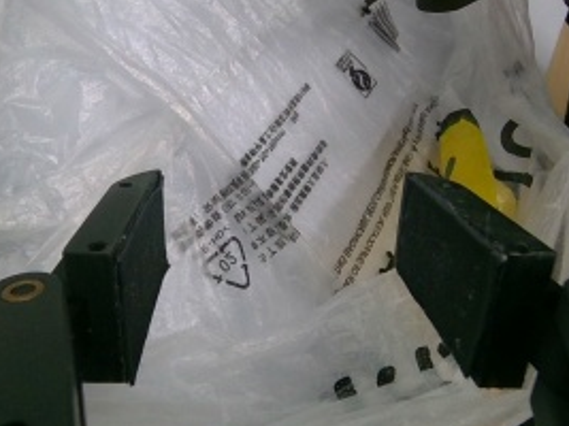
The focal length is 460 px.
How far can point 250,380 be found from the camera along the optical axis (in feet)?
0.449

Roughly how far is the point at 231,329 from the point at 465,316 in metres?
0.077

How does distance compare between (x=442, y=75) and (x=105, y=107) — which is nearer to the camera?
(x=105, y=107)

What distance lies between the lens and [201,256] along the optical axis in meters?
0.143

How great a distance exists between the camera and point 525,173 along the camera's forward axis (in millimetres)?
205

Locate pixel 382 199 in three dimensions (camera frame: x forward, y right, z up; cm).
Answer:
(20.2, 4.1, 0.6)

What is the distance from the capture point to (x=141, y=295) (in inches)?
3.21

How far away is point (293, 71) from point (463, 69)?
0.364ft

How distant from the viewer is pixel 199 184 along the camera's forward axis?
15.0cm

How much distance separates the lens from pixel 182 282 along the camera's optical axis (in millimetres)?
137

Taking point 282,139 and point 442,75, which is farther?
point 442,75

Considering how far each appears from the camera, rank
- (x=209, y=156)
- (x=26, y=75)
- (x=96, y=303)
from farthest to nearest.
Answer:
(x=209, y=156) → (x=26, y=75) → (x=96, y=303)

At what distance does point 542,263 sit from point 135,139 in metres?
0.114

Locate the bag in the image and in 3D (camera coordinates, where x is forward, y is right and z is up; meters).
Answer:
(212,105), at (0.167, -0.027, 0.040)

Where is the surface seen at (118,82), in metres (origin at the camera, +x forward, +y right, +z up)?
(0.146, -0.055, 0.043)

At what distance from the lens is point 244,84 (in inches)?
7.06

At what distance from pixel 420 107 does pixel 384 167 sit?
0.162 feet

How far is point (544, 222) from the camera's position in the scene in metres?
0.184
